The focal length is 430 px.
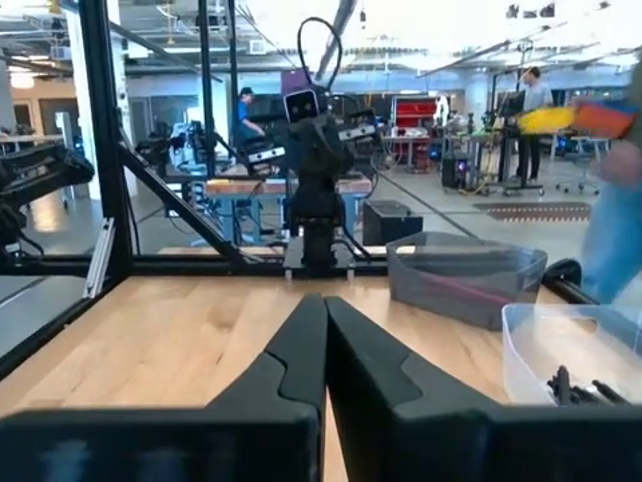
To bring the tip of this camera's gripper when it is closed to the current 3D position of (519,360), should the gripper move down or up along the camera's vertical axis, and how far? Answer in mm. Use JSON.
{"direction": "down", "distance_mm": 88}

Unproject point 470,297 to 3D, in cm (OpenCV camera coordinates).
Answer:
(19.6, 7.5, 59.0)

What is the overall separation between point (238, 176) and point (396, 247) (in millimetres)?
1647

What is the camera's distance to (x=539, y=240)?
13.348 feet

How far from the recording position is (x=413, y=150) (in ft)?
18.629

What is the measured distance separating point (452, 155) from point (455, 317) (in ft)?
17.575

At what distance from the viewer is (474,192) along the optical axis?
571.2 cm

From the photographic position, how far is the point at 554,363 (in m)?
0.490

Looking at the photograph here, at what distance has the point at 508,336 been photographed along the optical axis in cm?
42.8

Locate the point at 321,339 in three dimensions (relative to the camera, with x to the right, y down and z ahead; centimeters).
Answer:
(0.0, 1.8, 8.0)

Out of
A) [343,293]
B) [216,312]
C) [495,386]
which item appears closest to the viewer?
[495,386]

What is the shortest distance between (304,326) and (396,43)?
18.288ft

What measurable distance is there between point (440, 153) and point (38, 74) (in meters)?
4.968

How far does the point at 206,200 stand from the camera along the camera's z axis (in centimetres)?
221.3

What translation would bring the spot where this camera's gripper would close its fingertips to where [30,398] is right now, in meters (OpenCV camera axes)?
(-0.295, 0.140, 0.303)

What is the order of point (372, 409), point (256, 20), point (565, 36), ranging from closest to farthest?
1. point (372, 409)
2. point (256, 20)
3. point (565, 36)

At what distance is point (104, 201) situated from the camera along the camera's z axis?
733 millimetres

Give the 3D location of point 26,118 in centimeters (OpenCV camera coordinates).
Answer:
(-345.5, -143.5, 480.5)

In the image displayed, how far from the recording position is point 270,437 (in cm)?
3.4

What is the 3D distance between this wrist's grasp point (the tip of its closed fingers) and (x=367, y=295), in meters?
0.587

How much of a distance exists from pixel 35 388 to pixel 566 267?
0.757m

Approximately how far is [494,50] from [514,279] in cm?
547.5

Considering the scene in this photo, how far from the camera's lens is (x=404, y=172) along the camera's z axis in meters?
5.777

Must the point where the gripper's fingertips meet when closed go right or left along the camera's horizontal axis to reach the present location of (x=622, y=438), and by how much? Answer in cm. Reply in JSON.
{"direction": "right", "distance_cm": 2.2}

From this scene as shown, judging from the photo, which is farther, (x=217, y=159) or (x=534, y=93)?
(x=534, y=93)

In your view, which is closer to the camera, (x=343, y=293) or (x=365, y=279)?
(x=343, y=293)
